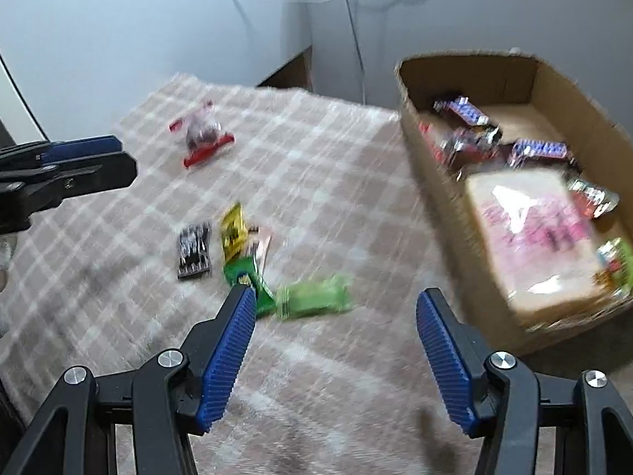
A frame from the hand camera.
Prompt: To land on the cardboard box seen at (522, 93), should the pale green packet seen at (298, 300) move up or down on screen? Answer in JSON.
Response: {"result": "up"}

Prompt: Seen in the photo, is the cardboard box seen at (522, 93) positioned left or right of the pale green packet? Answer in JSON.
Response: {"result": "right"}

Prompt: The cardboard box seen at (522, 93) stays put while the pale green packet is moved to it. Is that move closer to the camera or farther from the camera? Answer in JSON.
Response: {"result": "farther"}

